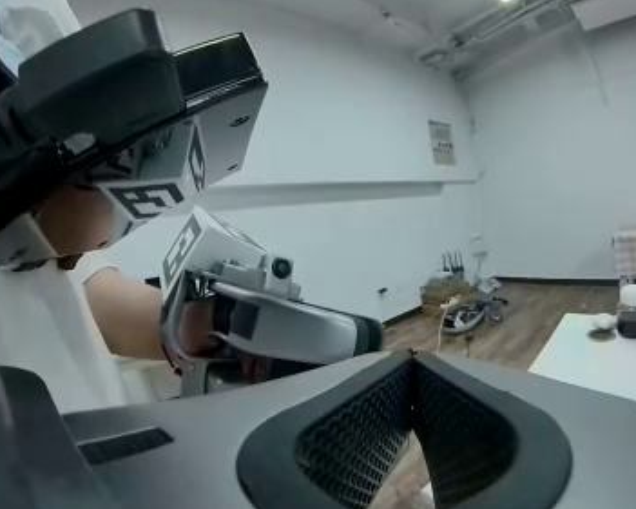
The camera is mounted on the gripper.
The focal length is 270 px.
So how far away from us is the point at <294, 15> in this picture in cm? A rough figure will do. Just the number.
Answer:
197
How far is the point at <464, 305> from where the picture was taken in cm? A rough figure will do. Just the number.
Answer:
238
What distance is the point at <424, 124> from the camera at in cm? A rough figure will do. Just the number.
Answer:
263
How far is the point at <522, 216> from me, looking through this camera in cm? A rough figure will do. Just the number.
Answer:
260
Less than 100 centimetres from the camera: is that where the point at <491, 346> is?
Answer:
No.
What distance is the point at <423, 138> from the camera at in cm? A rough figure will do. Just the number.
Answer:
262
Tell me if the point at <633, 212> is nearer to the camera than 330 centimetres.
Answer:
Yes.
